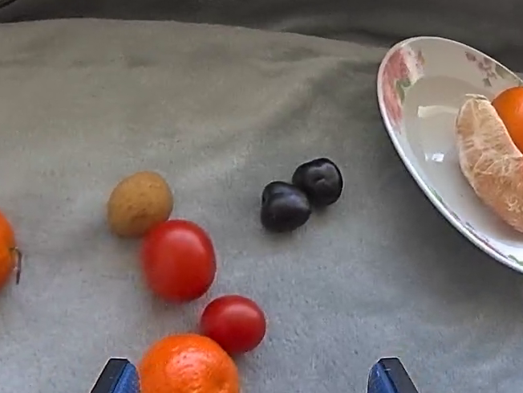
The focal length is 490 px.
- Work out how far the brown fruit at [141, 202] is from the camera's viewpoint.
A) 19.7 cm
B) 11.2 cm
- A
- Let's figure out how wide the brown fruit at [141, 202] is.
A) 3.0 cm
B) 4.6 cm
- A
- Which is the more faraway one, the floral plate at [426, 78] or the peeled citrus segment at [502, 176]?
A) the floral plate
B) the peeled citrus segment
- A
- Estimate how far the brown fruit at [141, 202] lies from the orange at [185, 372] in the physical scene.
A) 3.5 cm
B) 7.5 cm
C) 2.4 cm
D) 5.1 cm
- B
- Estimate the camera's range to the orange at [185, 372].
A) 15.8 cm
B) 27.8 cm
- A
